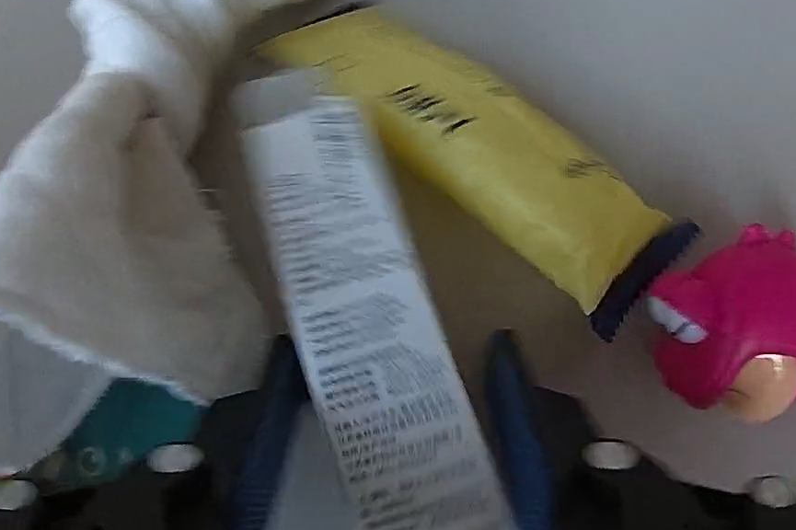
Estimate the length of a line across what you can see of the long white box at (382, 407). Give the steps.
True size ~ 2.6 cm
Edge pixels: (321, 425), (462, 384)
Size in the image = sqrt((462 - 321)**2 + (425 - 384)**2) = 147 px
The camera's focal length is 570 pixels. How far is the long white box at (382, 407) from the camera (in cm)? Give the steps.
Depth = focal length * true size / size in the image = 570 * 2.6 / 147 = 10.1 cm
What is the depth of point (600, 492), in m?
0.071
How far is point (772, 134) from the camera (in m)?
0.171
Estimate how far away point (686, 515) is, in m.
0.063
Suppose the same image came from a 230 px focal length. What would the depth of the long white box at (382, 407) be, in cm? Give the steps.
Depth = focal length * true size / size in the image = 230 * 2.6 / 147 = 4.1 cm
